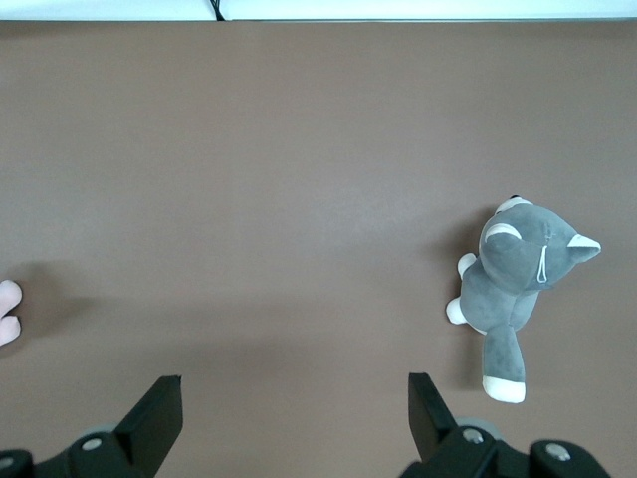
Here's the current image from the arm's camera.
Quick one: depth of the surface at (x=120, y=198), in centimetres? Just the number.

60.8

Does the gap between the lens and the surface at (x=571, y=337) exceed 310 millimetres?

yes

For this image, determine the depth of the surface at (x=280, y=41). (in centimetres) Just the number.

61.9

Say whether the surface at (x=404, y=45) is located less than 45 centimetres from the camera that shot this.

no

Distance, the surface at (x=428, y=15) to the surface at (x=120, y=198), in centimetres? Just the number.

57.2

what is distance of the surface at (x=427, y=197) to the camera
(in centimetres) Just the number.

61.6

